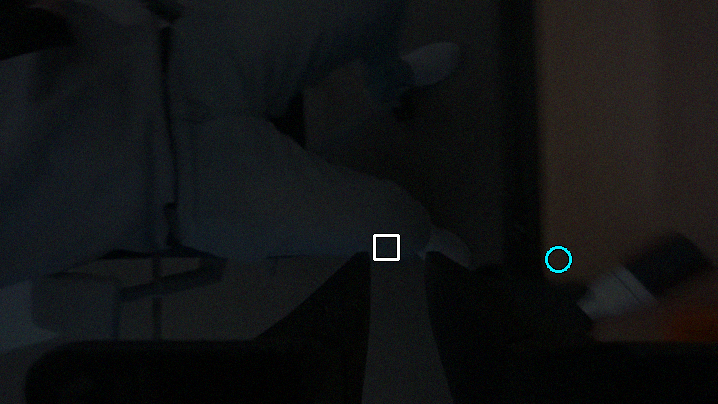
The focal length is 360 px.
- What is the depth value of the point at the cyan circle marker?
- 6.7 in
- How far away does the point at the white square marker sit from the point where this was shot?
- 21.9 in
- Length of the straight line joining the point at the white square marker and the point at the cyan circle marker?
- 15.5 in
